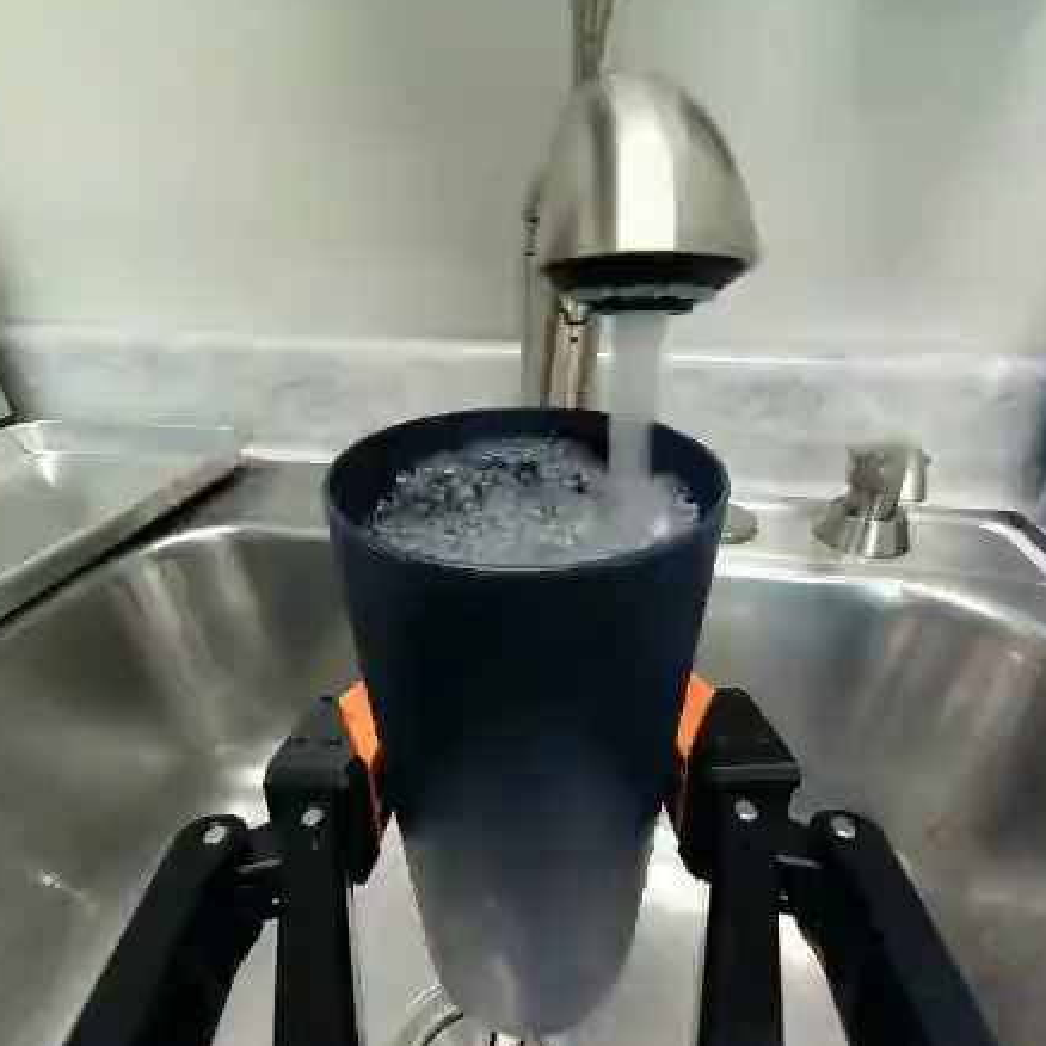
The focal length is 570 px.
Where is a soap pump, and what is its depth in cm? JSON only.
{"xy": [870, 502], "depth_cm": 33.7}
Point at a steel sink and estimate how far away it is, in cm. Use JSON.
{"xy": [932, 712], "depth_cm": 33.1}
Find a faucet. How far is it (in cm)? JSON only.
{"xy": [645, 192], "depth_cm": 12.1}
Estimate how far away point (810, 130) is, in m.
0.349
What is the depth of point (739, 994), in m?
0.089
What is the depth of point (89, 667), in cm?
35.0
